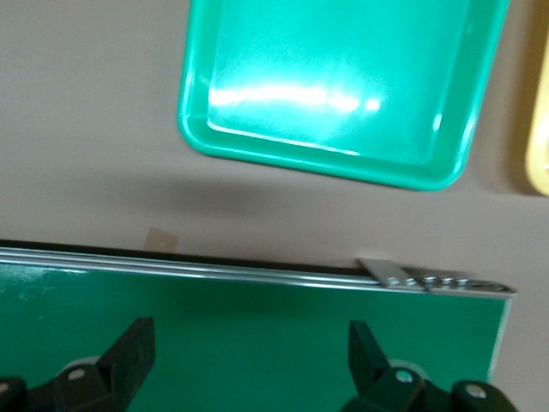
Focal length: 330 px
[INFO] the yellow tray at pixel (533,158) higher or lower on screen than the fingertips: higher
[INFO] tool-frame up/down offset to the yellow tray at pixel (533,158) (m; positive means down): -0.09
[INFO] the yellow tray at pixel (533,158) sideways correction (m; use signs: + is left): -0.24
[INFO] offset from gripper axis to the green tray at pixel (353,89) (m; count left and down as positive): (-0.08, -0.15)
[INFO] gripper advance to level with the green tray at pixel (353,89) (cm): 15
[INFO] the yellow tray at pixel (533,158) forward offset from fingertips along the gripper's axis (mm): 135
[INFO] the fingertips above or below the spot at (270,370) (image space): above
